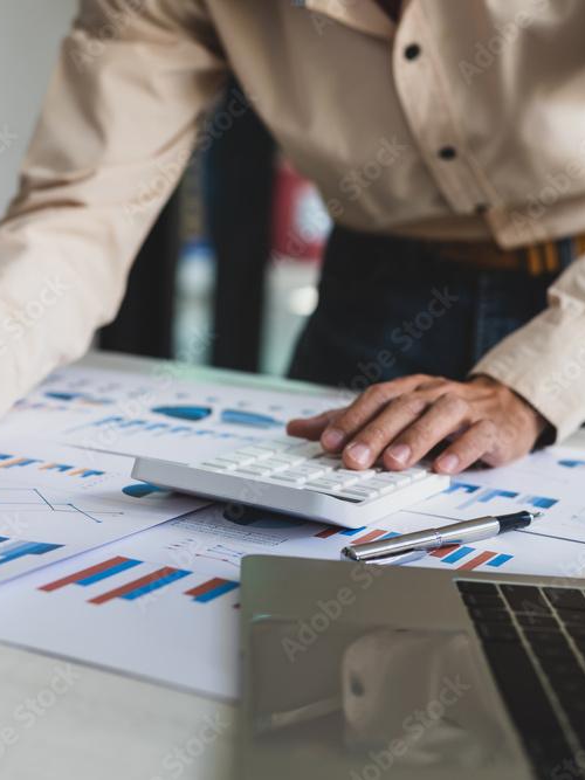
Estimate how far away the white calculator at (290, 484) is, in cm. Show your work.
Edges: (131, 474), (449, 480)
Physical size: about 23.9 cm
Size in the image = sqrt((449 - 131)^2 + (480 - 474)^2) = 318 px
Focal length: about 990 px
Distance = focal length * physical size / size in the image = 990 * 23.9 / 318 = 74.4 cm
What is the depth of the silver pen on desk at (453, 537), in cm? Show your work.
Edges: (345, 557), (541, 516)
Physical size: about 13.4 cm
Size in the image = sqrt((541 - 345)^2 + (557 - 516)^2) = 200 px
Distance = focal length * physical size / size in the image = 990 * 13.4 / 200 = 66.3 cm
